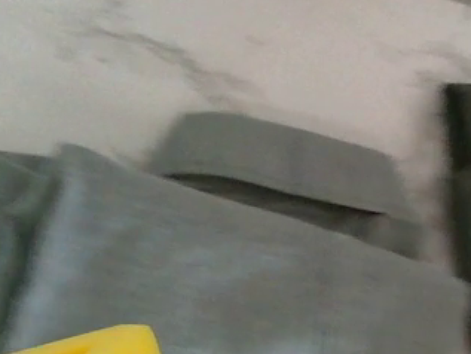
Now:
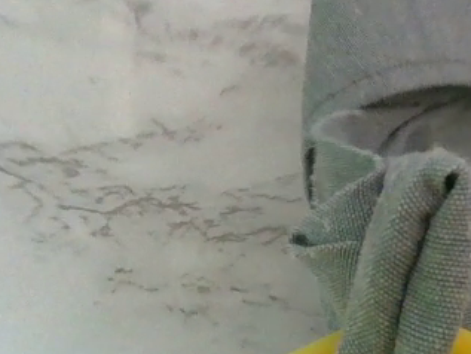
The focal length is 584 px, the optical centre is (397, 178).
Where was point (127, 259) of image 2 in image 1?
out of view
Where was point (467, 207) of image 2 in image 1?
moved
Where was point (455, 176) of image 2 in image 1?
moved
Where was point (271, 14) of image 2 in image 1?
out of view
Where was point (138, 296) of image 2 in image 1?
out of view
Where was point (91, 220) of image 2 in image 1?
out of view
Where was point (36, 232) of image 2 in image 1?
out of view
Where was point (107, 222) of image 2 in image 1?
out of view
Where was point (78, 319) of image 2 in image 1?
out of view
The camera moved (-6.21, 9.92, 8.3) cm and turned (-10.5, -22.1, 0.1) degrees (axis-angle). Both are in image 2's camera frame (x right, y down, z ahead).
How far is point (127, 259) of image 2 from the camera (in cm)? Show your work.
In image 1: out of view, so can't triangulate
Depth by eye ≈ 15.2 cm
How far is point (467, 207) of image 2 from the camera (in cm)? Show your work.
In image 1: it moved, so can't triangulate
Depth by eye ≈ 6.4 cm
